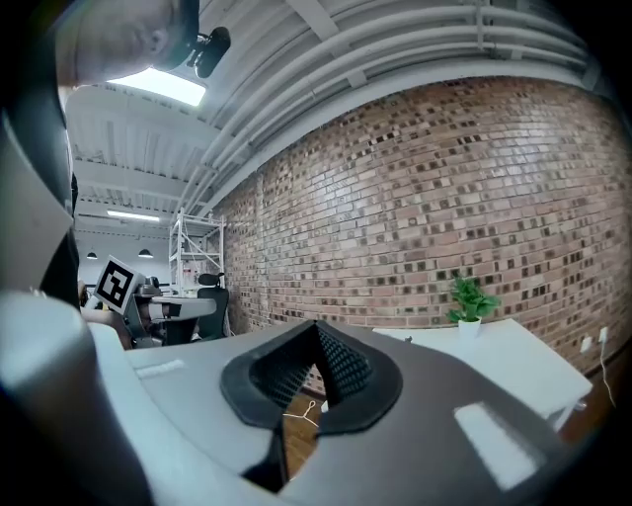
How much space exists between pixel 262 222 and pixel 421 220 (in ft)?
4.372

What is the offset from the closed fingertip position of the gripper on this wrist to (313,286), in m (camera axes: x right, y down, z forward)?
(-0.013, 0.212, 0.956)

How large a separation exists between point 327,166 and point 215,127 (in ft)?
5.568

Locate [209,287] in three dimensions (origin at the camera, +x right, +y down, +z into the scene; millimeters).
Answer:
(-1190, 421, 1442)

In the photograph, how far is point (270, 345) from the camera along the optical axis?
7.1cm

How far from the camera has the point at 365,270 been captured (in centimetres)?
86.0

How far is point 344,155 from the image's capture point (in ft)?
3.180

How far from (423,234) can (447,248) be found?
14.8 cm

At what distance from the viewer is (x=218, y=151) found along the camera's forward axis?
156.8 cm

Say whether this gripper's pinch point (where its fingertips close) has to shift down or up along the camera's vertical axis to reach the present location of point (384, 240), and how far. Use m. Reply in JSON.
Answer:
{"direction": "up", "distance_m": 0.103}

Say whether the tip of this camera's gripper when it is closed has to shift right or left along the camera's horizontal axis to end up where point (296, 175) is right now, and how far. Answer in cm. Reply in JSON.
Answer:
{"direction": "left", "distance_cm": 16.2}

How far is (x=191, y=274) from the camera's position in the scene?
1.601 meters

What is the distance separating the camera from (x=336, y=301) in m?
0.956

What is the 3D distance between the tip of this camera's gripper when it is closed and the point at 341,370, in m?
0.044

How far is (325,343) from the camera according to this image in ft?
0.292

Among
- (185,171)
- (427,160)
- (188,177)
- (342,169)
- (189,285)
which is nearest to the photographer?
(427,160)

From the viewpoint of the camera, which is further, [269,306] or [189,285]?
[189,285]

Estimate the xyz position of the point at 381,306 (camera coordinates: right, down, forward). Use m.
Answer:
(0.378, 0.332, 0.794)

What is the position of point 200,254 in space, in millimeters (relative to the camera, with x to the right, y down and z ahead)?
(-1450, 63, 1609)

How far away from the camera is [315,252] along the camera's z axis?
106.7cm

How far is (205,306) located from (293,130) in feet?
5.538

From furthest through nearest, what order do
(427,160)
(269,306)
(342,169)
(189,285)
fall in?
(189,285) > (269,306) > (342,169) > (427,160)

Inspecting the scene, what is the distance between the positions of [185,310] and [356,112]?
1.479 m

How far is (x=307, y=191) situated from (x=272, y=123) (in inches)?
31.82

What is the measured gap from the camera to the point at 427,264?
67.5 centimetres

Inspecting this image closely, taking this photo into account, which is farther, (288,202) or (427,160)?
(288,202)
